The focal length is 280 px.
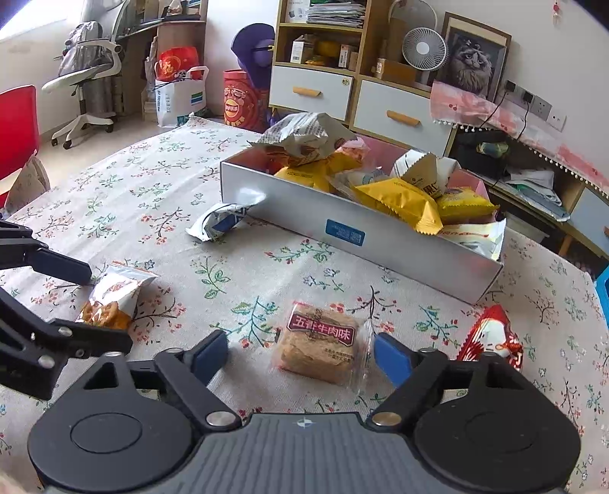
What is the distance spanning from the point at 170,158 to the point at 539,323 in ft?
1.606

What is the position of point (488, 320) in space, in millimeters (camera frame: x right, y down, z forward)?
(115, 33, 150)

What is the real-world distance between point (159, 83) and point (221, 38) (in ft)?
1.515

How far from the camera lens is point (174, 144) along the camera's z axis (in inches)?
15.31

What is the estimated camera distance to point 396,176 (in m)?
0.271

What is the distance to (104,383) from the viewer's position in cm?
6.8

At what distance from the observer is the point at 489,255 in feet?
0.608

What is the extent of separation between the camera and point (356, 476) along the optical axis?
0.039m

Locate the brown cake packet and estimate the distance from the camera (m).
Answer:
[320, 348], 0.141 m

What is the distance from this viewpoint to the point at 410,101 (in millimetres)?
814

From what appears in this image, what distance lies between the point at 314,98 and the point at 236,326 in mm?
1080

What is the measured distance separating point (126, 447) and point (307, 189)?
0.658 ft

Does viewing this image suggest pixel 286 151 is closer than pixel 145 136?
Yes

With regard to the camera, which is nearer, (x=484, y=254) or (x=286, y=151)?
(x=484, y=254)

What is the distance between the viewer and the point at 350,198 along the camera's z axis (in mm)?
238

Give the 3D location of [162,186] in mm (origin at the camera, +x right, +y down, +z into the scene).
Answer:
(-167, -96, 290)

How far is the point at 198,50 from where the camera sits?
4.395ft

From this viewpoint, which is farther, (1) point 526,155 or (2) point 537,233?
(2) point 537,233
